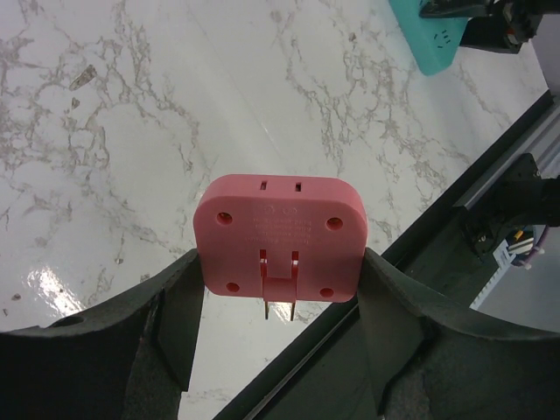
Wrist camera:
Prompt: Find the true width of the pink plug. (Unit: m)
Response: 0.063 meters

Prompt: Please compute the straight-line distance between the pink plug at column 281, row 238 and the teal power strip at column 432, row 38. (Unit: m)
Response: 0.397 meters

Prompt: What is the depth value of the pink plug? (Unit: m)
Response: 0.126 meters

